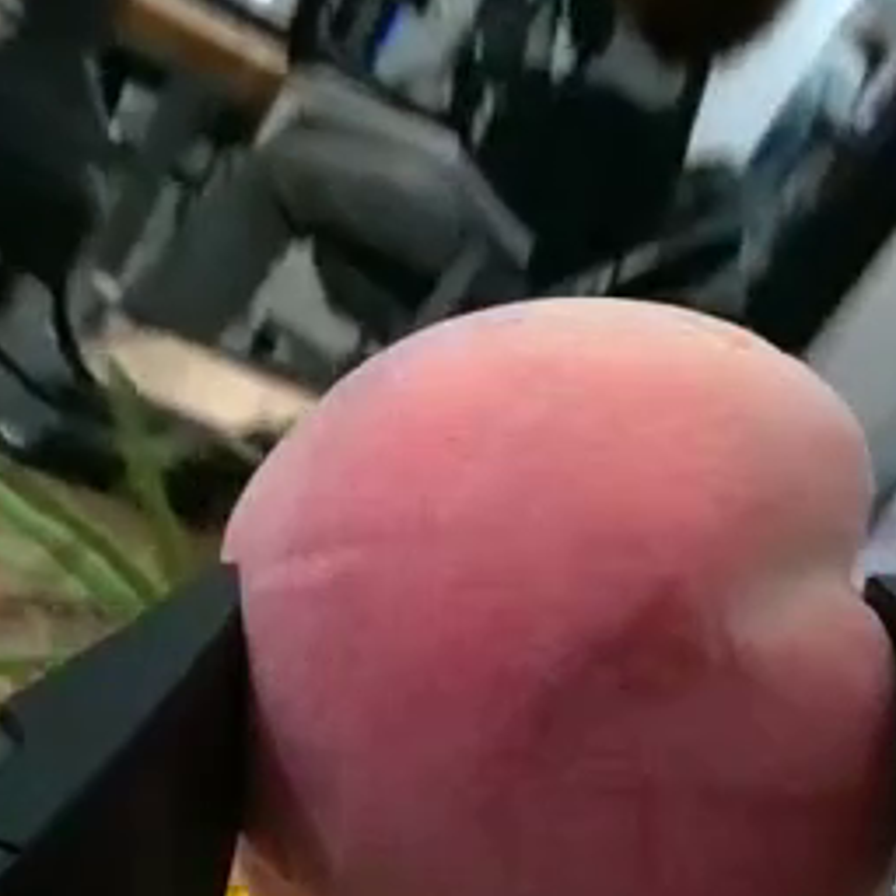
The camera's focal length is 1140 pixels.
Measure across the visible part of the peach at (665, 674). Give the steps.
True span ≈ 5.2 cm
Edges: (256, 693), (889, 665)
Span in the image = √((889 - 256)² + (693 - 665)²) = 634 px
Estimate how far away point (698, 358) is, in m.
0.099
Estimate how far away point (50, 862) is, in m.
0.061
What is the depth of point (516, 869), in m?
0.084
